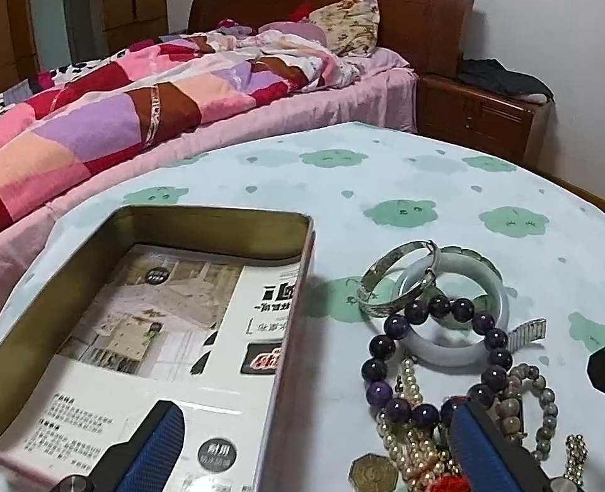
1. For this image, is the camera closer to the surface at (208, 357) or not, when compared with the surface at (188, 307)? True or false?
True
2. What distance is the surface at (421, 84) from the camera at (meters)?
1.53 meters
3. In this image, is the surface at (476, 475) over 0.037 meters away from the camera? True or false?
True
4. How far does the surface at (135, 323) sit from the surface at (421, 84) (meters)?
1.62 meters
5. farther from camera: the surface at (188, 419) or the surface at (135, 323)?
The surface at (135, 323)
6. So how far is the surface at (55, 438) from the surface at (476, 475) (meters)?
0.19 meters
